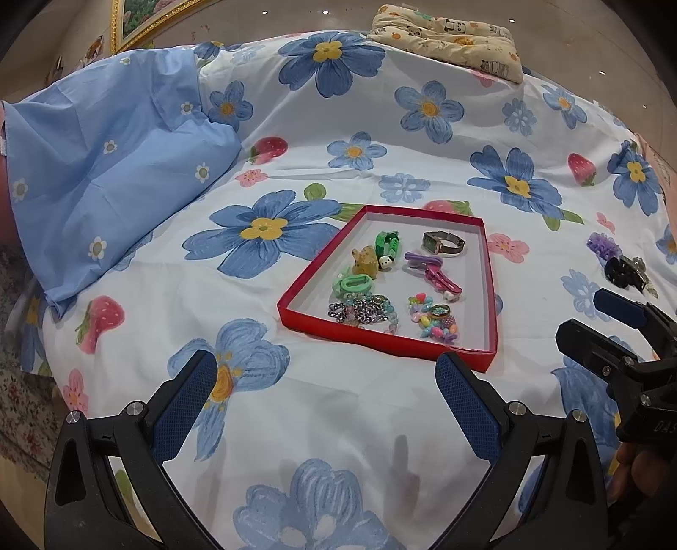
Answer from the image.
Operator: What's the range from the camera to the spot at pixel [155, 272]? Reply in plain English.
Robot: Estimated at 34.0 centimetres.
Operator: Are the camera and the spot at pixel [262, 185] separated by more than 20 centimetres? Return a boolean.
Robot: True
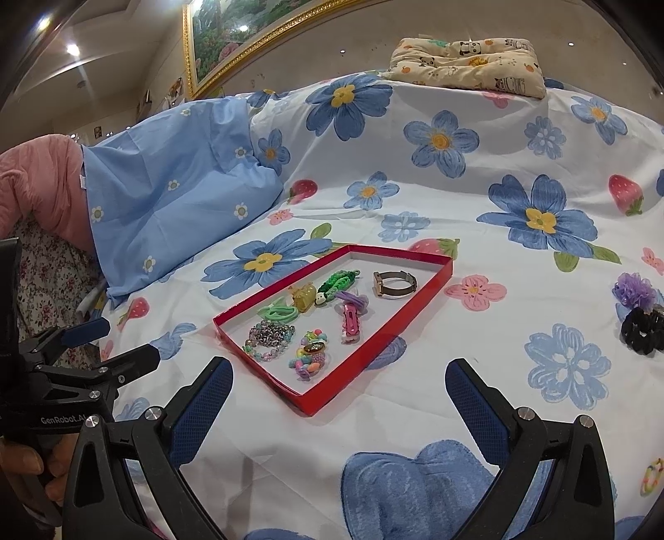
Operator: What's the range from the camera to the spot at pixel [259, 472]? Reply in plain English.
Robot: Estimated at 13.0 centimetres.
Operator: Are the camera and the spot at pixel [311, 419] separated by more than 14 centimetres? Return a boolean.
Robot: True
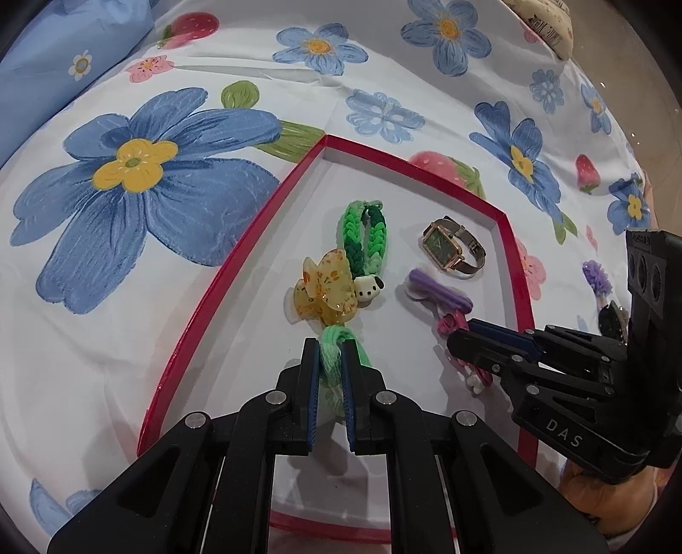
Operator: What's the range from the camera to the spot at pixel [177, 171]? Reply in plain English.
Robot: Estimated at 17.3 centimetres.
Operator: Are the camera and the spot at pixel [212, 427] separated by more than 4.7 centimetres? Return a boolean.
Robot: True
